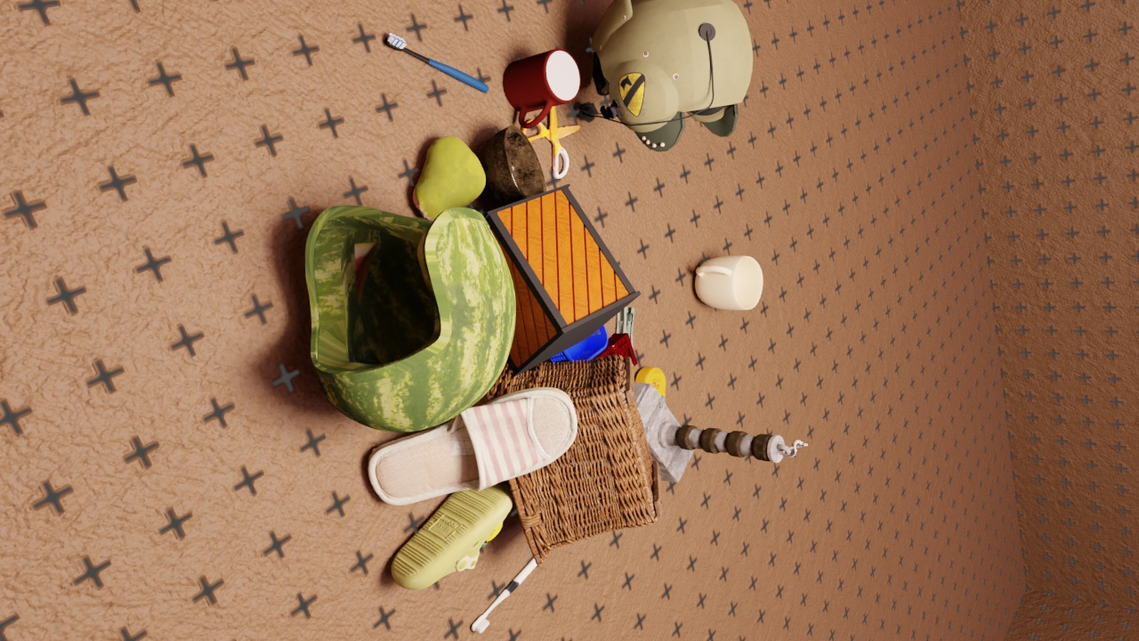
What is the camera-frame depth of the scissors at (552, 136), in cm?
121.3
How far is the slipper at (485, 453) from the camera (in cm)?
98.3
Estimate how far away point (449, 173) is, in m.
1.019
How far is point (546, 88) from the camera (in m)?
1.105
